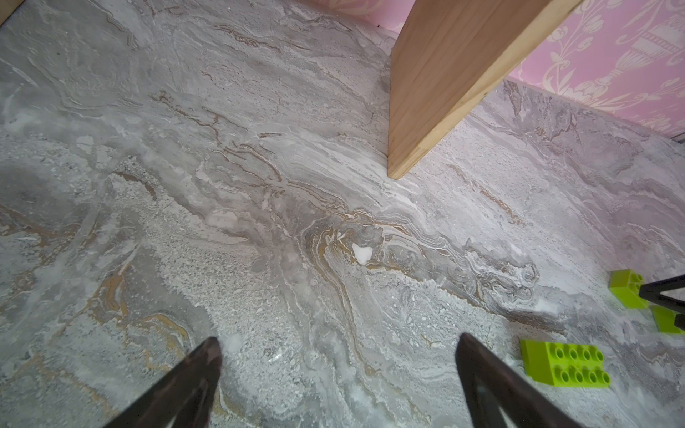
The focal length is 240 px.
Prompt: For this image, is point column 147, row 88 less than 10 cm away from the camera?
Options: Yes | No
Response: No

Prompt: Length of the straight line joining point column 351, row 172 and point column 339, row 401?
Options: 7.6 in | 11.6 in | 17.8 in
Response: 7.6 in

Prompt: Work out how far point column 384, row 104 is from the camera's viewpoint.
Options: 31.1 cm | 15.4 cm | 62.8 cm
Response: 31.1 cm

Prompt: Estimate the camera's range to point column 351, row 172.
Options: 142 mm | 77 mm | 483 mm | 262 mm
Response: 262 mm

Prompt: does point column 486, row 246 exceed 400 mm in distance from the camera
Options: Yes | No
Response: No

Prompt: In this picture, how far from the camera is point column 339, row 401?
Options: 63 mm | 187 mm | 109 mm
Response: 187 mm

